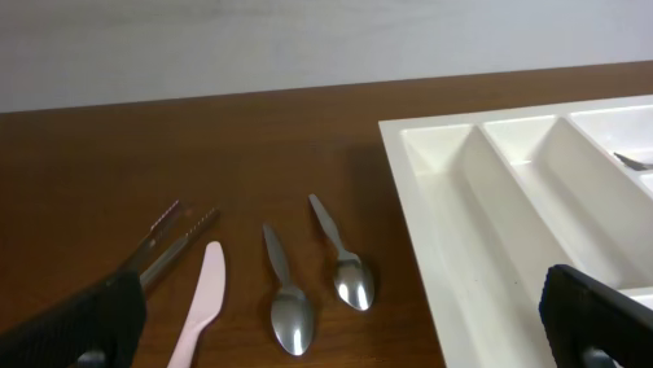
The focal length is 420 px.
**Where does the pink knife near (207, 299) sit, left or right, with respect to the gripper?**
left

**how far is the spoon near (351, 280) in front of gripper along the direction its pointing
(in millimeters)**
152

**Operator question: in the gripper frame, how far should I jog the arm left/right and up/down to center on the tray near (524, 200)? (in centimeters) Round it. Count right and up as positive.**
13, -10

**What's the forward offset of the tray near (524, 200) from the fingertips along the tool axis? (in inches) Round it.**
7

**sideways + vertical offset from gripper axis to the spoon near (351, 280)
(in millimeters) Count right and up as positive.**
4, -146

